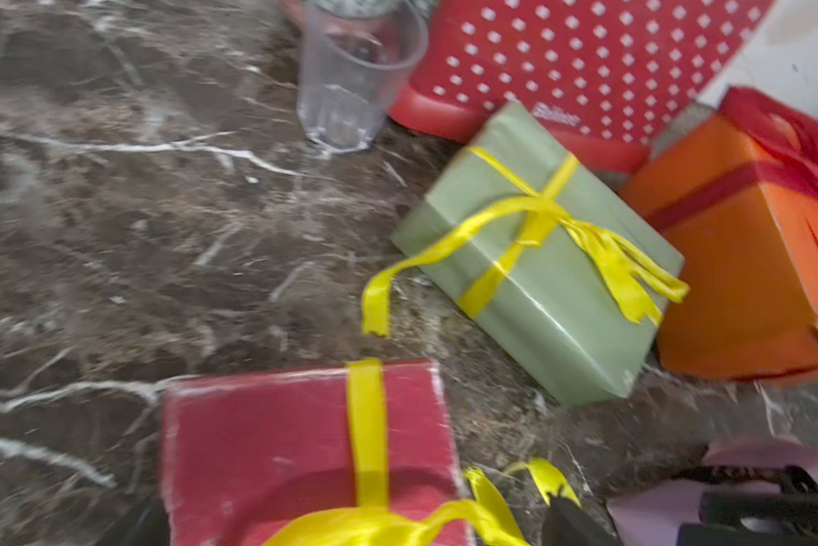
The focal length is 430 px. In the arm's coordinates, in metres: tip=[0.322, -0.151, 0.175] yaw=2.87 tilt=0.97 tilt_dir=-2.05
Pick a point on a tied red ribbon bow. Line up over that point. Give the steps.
Tied red ribbon bow: pixel (801, 169)
Going straight down, the gripper lands at: (293, 518)
Error right in the image ≈ 0.354 m
Error up in the image ≈ 0.211 m
Image right, in the arm's axes = (cos(yaw), sin(yaw)) = (cos(2.87), sin(2.87)) = (-0.963, 0.268)
Image up, in the arm's axes = (-sin(yaw), cos(yaw)) = (-0.268, -0.963)
Move = error right × image right + error up × image up = 0.354 × (-0.963, 0.268) + 0.211 × (-0.268, -0.963) = (-0.397, -0.108) m
New position = tip + move = (0.322, -0.151) + (-0.397, -0.108) = (-0.075, -0.259) m
Length of the move = √((-0.397)² + (-0.108)²) = 0.411 m
Already lined up (within 0.02 m)? 0.411 ≥ 0.02, so no
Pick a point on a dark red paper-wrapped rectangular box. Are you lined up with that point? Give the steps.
Dark red paper-wrapped rectangular box: pixel (259, 466)
Going straight down, the gripper lands at: (293, 518)
Error right in the image ≈ -0.015 m
Error up in the image ≈ 0.019 m
Image right, in the arm's axes = (cos(yaw), sin(yaw)) = (cos(2.87), sin(2.87)) = (-0.963, 0.268)
Image up, in the arm's axes = (-sin(yaw), cos(yaw)) = (-0.268, -0.963)
Move = error right × image right + error up × image up = -0.015 × (-0.963, 0.268) + 0.019 × (-0.268, -0.963) = (0.009, -0.022) m
New position = tip + move = (0.322, -0.151) + (0.009, -0.022) = (0.331, -0.173) m
Length of the move = √(0.009² + (-0.022)²) = 0.024 m
Lined up (within 0.02 m)? 0.024 ≥ 0.02, so no
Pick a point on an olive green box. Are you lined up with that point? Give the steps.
Olive green box: pixel (551, 315)
Going straight down, the gripper lands at: (293, 518)
Error right in the image ≈ 0.157 m
Error up in the image ≈ 0.104 m
Image right, in the arm's axes = (cos(yaw), sin(yaw)) = (cos(2.87), sin(2.87)) = (-0.963, 0.268)
Image up, in the arm's axes = (-sin(yaw), cos(yaw)) = (-0.268, -0.963)
Move = error right × image right + error up × image up = 0.157 × (-0.963, 0.268) + 0.104 × (-0.268, -0.963) = (-0.179, -0.058) m
New position = tip + move = (0.322, -0.151) + (-0.179, -0.058) = (0.143, -0.209) m
Length of the move = √((-0.179)² + (-0.058)²) = 0.188 m
Lined up (within 0.02 m)? 0.188 ≥ 0.02, so no
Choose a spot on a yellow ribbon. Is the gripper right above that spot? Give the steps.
Yellow ribbon: pixel (627, 270)
Going straight down, the gripper lands at: (293, 518)
Error right in the image ≈ 0.215 m
Error up in the image ≈ 0.136 m
Image right, in the arm's axes = (cos(yaw), sin(yaw)) = (cos(2.87), sin(2.87)) = (-0.963, 0.268)
Image up, in the arm's axes = (-sin(yaw), cos(yaw)) = (-0.268, -0.963)
Move = error right × image right + error up × image up = 0.215 × (-0.963, 0.268) + 0.136 × (-0.268, -0.963) = (-0.243, -0.073) m
New position = tip + move = (0.322, -0.151) + (-0.243, -0.073) = (0.079, -0.224) m
Length of the move = √((-0.243)² + (-0.073)²) = 0.254 m
Lined up (within 0.02 m)? 0.254 ≥ 0.02, so no
